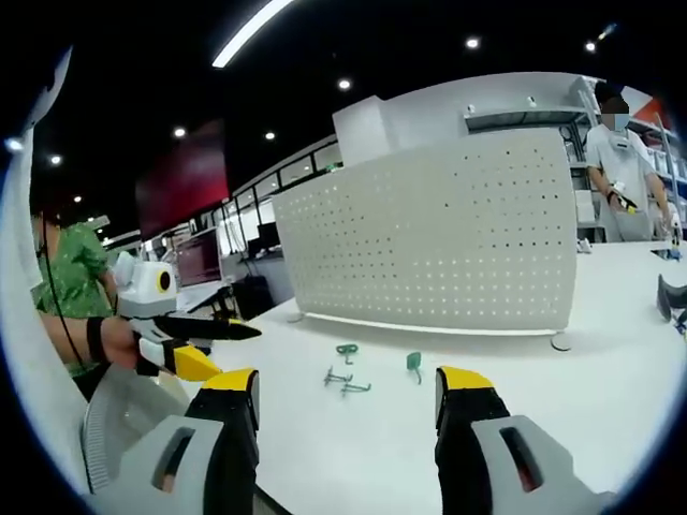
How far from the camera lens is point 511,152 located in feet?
0.864

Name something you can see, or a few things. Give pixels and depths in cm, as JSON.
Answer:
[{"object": "panel", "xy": [430, 236], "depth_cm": 39.6}]

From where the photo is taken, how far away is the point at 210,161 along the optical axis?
662mm

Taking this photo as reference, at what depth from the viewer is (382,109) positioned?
7.941ft

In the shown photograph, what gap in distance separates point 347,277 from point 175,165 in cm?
85.3

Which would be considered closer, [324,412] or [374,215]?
[324,412]

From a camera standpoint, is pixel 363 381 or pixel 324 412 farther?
pixel 363 381

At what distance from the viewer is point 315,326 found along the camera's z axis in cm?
59.9

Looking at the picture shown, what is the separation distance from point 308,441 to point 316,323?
0.387m

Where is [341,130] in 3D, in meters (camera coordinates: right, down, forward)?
(-0.071, -1.842, 2.707)

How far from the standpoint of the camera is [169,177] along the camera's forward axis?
68.9cm

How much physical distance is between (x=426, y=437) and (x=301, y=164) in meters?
4.606

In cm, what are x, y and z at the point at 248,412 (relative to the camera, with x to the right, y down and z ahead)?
(-4.0, 5.9, 7.1)

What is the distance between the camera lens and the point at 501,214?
0.308 meters

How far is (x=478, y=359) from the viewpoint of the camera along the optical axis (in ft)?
1.042

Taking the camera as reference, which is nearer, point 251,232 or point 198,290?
point 198,290

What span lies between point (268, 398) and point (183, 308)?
0.544 m

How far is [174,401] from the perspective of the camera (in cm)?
30.6
